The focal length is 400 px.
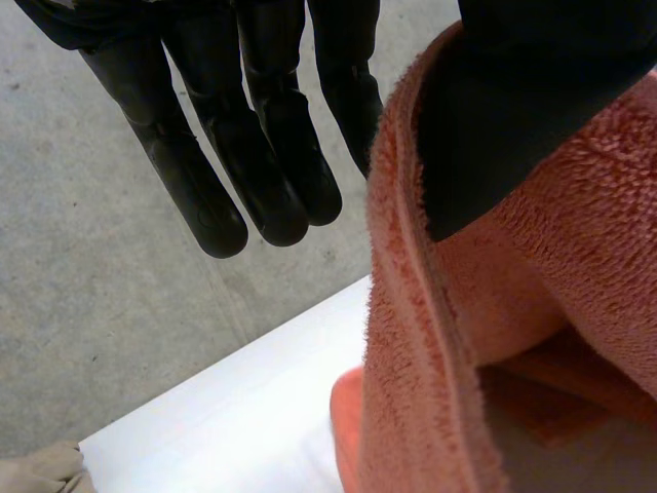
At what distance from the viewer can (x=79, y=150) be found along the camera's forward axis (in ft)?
1.909

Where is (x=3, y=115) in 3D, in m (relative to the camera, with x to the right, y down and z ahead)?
(-0.440, -0.182, 0.540)

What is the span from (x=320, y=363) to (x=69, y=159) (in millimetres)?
460

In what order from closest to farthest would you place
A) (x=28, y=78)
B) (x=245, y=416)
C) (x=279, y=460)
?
(x=279, y=460) → (x=245, y=416) → (x=28, y=78)

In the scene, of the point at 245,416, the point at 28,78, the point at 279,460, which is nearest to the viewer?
the point at 279,460

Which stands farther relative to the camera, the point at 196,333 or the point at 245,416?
the point at 196,333

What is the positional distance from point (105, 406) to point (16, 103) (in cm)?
44.9

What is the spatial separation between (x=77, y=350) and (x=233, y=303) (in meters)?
0.237

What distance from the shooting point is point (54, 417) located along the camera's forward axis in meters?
0.572

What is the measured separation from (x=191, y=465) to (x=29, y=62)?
57.2 cm

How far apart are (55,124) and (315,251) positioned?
17.74 inches

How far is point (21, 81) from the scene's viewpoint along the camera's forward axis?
1.800 ft

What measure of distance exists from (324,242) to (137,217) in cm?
32.9

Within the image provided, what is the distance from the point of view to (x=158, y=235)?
2.080ft

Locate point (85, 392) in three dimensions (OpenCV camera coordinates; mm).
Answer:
(-359, 211, 589)

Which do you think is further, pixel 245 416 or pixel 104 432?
pixel 104 432

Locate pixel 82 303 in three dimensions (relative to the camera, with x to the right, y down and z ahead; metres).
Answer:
(-0.362, 0.078, 0.586)

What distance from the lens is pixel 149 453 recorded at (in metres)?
0.467

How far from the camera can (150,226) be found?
2.061 feet

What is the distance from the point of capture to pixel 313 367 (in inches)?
20.37

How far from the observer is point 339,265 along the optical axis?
0.790m

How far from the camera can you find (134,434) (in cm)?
53.1

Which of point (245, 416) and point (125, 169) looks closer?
point (245, 416)
